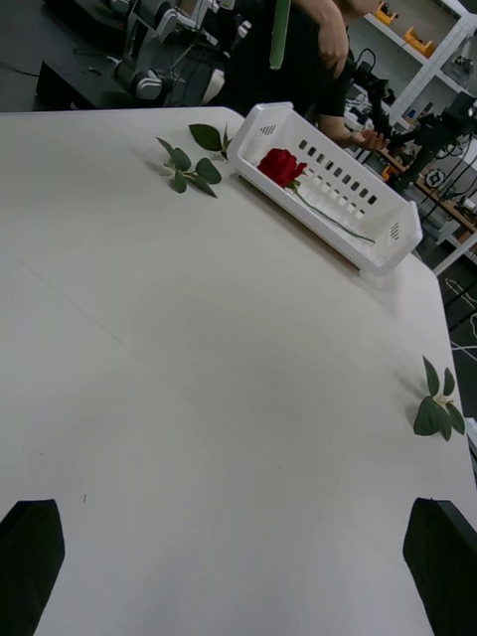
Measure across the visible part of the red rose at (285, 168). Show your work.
Physical span ≈ 6.8 cm
Opposite edges: (267, 155), (296, 177)
Apparent span = √((296 − 267)² + (177 − 155)²) = 36 px
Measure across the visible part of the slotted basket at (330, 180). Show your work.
Physical span ≈ 36.1 cm
Opposite edges: (244, 122), (408, 253)
Apparent span = √((408 − 244)² + (253 − 122)²) = 210 px
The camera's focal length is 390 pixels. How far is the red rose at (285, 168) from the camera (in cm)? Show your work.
Depth = focal length × physical span / apparent span = 390 × 6.8 / 36 = 73.7 cm
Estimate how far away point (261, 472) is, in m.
0.315
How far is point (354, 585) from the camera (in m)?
0.290
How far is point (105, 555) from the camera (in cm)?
21.9
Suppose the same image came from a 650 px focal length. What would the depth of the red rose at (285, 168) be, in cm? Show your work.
Depth = focal length × physical span / apparent span = 650 × 6.8 / 36 = 122.8 cm
